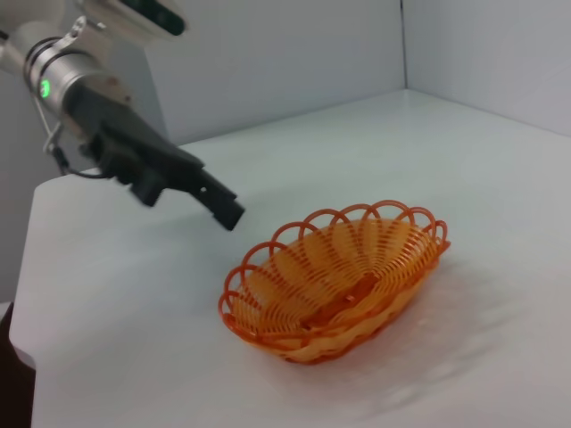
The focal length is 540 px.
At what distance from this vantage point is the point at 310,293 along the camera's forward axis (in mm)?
370

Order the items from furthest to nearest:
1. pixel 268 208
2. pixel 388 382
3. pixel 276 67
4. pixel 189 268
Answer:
pixel 276 67 > pixel 268 208 > pixel 189 268 > pixel 388 382

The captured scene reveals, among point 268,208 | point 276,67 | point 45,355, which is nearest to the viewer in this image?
point 45,355

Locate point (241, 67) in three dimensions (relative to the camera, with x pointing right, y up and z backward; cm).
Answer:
(-7.2, 21.5, -78.8)

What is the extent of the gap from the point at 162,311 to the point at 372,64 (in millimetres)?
585

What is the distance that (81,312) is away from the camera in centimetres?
41.9

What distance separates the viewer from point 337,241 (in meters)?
0.397

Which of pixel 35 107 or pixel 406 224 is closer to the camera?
pixel 406 224

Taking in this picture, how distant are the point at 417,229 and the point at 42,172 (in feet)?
2.999

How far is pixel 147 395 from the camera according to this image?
324mm

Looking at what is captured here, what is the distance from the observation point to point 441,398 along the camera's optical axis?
0.937ft

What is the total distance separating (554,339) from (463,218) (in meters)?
0.157

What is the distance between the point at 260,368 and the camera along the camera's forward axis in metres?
0.328

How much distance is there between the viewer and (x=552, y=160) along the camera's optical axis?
52.9 cm

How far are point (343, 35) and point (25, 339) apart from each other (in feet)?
2.015

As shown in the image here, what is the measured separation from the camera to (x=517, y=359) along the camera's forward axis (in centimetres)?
30.1

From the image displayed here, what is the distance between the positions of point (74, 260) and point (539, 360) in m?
0.394

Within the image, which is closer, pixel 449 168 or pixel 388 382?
pixel 388 382

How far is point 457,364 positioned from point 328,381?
73 millimetres

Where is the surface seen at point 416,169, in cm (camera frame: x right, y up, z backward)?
(13.0, 4.7, -56.3)

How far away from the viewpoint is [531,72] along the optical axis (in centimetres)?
61.3

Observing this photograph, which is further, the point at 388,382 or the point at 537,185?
the point at 537,185

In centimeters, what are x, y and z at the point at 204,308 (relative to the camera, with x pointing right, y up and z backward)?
(-6.3, -6.8, -39.4)
